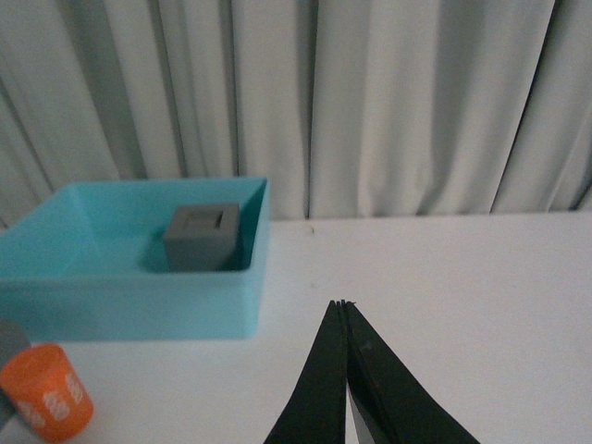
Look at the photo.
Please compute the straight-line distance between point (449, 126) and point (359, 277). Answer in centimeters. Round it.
28 centimeters
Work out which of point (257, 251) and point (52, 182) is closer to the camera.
point (257, 251)
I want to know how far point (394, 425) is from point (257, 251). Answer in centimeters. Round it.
36 centimeters
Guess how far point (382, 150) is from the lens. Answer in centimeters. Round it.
59 centimeters
